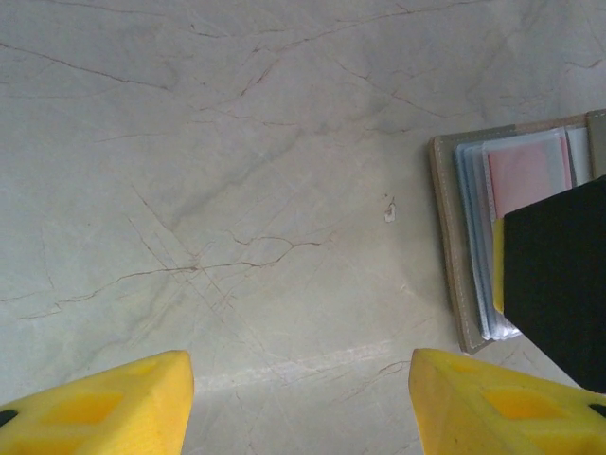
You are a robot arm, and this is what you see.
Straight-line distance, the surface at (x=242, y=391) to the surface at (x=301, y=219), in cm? about 7.3 cm
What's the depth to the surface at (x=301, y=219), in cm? about 15.5 cm
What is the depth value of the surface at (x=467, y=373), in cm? about 7.5 cm
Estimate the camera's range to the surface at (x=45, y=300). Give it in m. about 0.125 m
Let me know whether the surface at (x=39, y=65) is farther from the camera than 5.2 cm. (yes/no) yes
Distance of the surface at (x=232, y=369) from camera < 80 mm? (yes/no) no
